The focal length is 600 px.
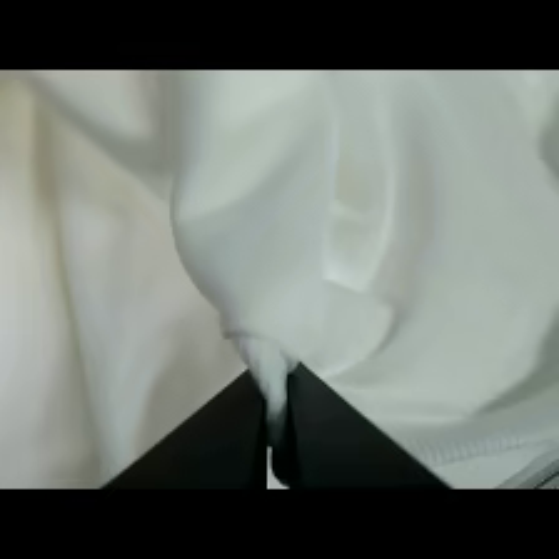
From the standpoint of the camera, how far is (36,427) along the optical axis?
0.283 meters

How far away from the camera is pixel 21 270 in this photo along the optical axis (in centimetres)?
26.9

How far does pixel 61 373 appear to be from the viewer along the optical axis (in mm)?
284

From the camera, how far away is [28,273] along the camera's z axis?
27.1 centimetres
